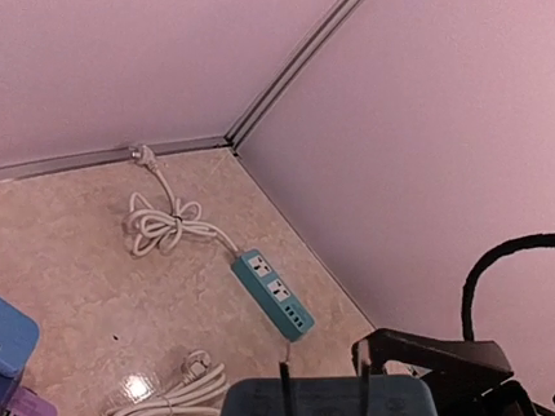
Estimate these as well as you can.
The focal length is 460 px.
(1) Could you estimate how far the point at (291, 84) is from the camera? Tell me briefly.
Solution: Its depth is about 96.5 cm.
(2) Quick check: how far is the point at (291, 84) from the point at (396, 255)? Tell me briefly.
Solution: Roughly 42.5 cm in a straight line.
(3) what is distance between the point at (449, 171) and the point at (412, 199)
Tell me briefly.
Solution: 9.5 cm or so.
